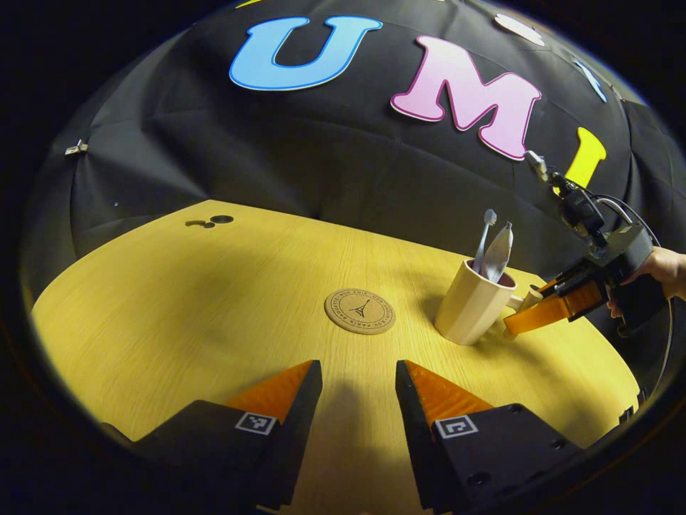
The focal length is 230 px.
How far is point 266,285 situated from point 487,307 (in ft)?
0.92

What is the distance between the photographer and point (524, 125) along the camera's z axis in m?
0.33

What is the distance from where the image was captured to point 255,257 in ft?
1.17

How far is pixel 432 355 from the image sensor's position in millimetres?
227

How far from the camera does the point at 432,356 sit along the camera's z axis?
0.740 feet

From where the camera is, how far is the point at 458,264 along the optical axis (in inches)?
21.01

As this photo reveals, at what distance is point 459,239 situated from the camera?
22.68 inches

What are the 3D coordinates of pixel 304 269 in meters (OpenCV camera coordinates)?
(-0.061, 0.021, 0.360)

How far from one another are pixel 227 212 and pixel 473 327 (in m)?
0.58

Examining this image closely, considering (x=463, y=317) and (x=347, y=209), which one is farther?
(x=347, y=209)

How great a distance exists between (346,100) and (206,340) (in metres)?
0.52

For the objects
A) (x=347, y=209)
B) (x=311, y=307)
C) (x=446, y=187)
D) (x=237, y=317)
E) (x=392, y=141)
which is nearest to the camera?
(x=237, y=317)

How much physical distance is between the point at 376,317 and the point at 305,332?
0.306 feet

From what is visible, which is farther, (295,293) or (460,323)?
(295,293)

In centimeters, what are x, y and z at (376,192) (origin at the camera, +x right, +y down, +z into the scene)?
(7.9, -17.9, 52.6)

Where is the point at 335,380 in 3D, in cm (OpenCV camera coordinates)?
(-0.9, 12.6, 18.0)

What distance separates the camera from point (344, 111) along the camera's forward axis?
15.54 inches

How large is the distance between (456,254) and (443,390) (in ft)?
1.93

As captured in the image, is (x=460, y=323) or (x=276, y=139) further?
(x=276, y=139)

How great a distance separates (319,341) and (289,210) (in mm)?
456

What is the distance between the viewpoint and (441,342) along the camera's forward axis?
250 mm

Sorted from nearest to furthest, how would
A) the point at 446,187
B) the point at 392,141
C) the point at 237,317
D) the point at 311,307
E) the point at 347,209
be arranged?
the point at 237,317 < the point at 311,307 < the point at 392,141 < the point at 446,187 < the point at 347,209

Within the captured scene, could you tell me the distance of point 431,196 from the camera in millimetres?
508
